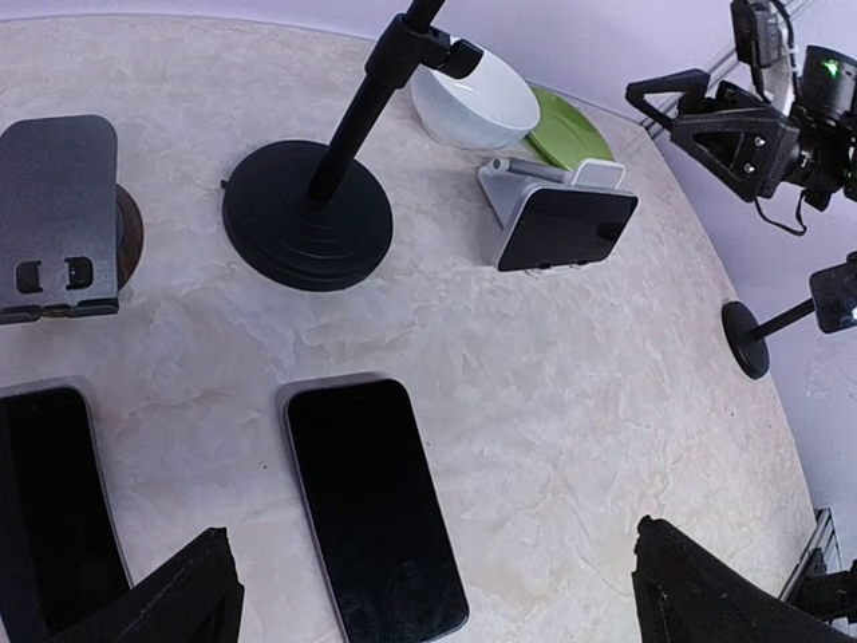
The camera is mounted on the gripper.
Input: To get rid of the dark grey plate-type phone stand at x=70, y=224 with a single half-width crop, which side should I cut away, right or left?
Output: Left
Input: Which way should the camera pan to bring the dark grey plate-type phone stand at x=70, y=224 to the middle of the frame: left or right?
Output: Left
